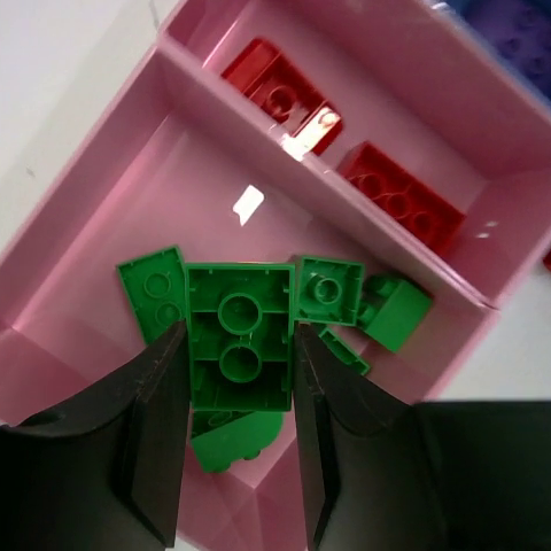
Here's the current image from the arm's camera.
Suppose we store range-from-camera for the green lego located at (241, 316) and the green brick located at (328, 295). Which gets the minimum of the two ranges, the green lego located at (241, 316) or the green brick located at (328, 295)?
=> the green lego
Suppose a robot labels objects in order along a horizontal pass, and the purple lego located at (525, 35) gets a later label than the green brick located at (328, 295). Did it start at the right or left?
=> left
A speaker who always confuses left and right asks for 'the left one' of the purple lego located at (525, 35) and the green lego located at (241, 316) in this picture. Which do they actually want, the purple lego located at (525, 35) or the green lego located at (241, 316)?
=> the purple lego
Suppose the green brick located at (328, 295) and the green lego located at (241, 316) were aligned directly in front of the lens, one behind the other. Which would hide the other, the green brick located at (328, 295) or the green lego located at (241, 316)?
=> the green lego
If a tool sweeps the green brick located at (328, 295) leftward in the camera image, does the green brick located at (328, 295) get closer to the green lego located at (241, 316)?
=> yes
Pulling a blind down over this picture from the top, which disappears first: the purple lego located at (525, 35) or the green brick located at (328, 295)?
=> the purple lego
